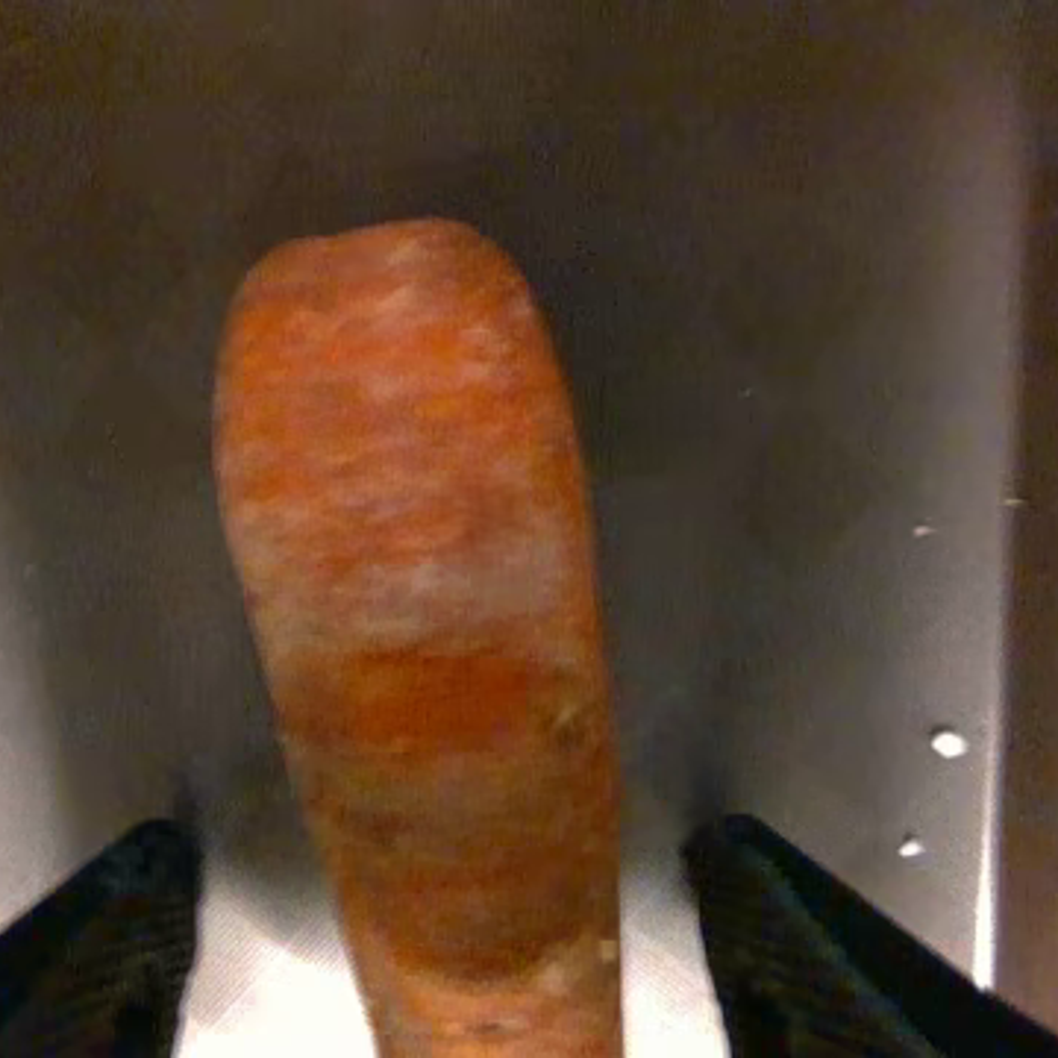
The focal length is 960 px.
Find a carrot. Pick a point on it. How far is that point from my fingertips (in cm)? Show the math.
Where the fingertips would meet: pixel (429, 868), depth: about 9.5 cm
Carrot: pixel (395, 430), depth: about 6.2 cm
Ahead = object depth - fingertip depth = 6.2 - 9.5 = -3.3 cm
Right of the fingertips: about -0.2 cm
Down from the fingertips: about -4.0 cm
Distance = sqrt(ahead^2 + right^2 + down^2) = sqrt((-3.3)^2 + (-0.2)^2 + (-4.0)^2) = 5.2 cm
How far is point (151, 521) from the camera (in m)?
0.09
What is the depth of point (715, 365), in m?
0.09
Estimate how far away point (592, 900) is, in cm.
7.4
